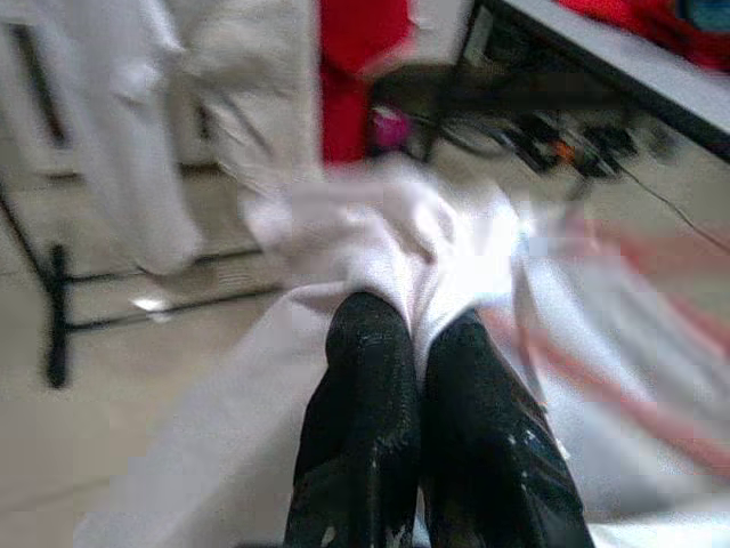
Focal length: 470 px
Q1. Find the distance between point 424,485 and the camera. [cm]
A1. 7

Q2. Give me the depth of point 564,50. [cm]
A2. 57

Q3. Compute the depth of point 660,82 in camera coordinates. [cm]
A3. 51

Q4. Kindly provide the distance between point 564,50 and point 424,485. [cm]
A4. 63

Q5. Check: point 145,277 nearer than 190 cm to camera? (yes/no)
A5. yes

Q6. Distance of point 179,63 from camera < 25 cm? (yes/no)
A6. no

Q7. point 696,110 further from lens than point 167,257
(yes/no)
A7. no

